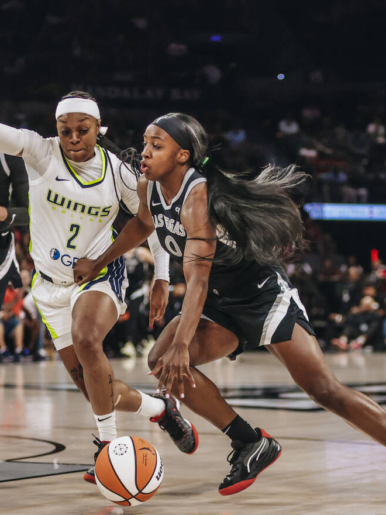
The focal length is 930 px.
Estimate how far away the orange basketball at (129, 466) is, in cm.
383.0
